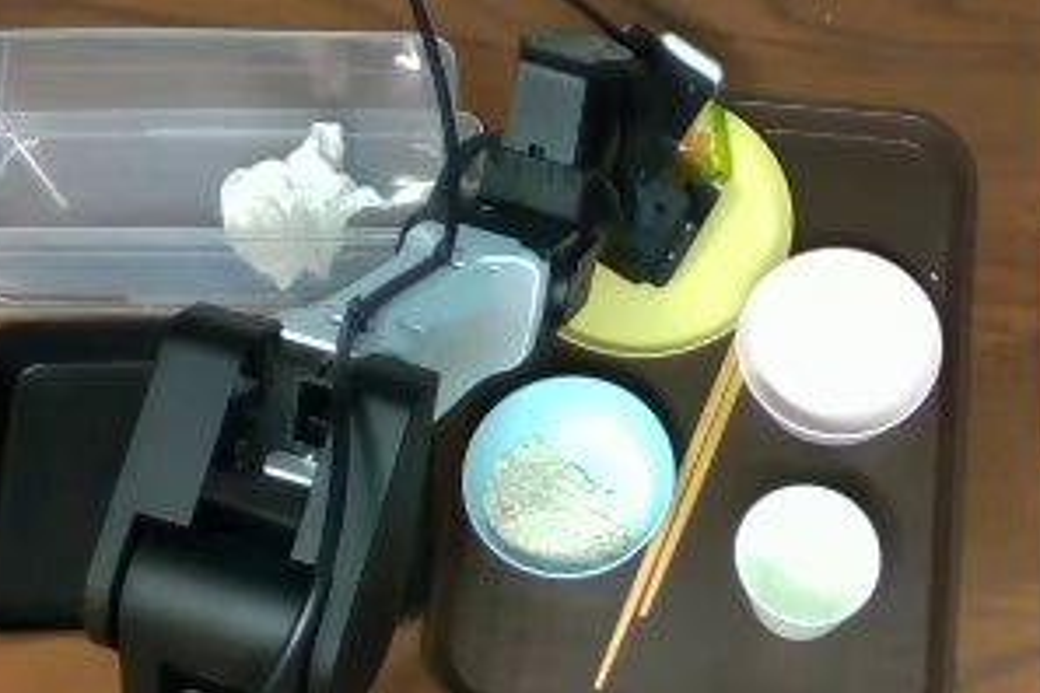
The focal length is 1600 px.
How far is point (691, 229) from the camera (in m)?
0.915
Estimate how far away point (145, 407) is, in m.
0.541
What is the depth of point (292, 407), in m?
0.567
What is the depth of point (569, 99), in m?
0.756
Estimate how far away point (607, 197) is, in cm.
84.4
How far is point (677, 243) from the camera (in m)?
0.921
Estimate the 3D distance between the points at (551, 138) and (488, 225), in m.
0.062
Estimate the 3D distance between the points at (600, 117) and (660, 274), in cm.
16.4
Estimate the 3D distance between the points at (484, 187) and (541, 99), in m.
0.053
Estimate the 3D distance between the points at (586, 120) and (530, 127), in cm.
2.9
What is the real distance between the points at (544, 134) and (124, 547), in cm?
31.6
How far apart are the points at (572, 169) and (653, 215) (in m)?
0.134
